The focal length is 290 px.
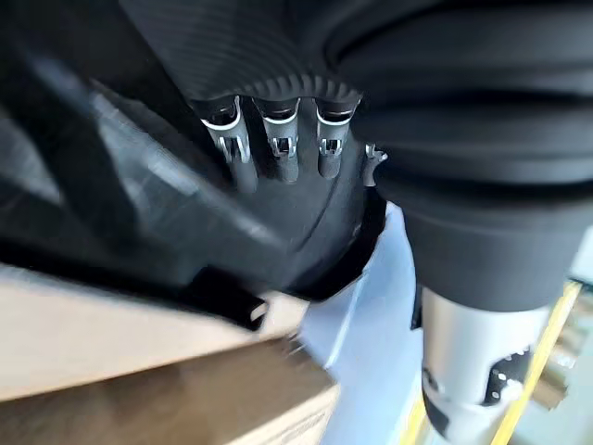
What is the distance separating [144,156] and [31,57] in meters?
0.040

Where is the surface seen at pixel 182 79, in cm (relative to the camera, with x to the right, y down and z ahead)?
(-3.2, -4.3, 7.7)

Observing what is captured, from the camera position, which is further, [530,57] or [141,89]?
[141,89]

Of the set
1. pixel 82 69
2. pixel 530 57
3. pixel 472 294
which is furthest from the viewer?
pixel 82 69

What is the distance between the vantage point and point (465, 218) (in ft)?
0.179

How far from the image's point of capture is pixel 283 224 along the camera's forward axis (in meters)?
0.181

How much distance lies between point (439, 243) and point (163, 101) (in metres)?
0.108

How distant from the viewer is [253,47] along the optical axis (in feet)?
0.206

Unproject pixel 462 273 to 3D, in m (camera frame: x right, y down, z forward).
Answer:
(0.034, 0.007, 0.062)

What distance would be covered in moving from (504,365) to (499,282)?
2.6 cm

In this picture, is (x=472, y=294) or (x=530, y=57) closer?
(x=530, y=57)

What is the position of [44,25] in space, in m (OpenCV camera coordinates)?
(-0.072, -0.060, 0.080)

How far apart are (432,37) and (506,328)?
6.0cm

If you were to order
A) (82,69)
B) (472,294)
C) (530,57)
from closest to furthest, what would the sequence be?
(530,57)
(472,294)
(82,69)

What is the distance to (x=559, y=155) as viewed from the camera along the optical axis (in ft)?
0.150

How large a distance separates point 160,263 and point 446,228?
0.395 feet

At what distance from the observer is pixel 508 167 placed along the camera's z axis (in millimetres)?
50

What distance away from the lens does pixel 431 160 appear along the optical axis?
57 millimetres

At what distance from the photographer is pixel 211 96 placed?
84mm

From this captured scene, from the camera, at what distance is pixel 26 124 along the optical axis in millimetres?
87

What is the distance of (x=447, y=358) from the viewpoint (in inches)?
2.97

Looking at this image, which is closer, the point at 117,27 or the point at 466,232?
the point at 466,232
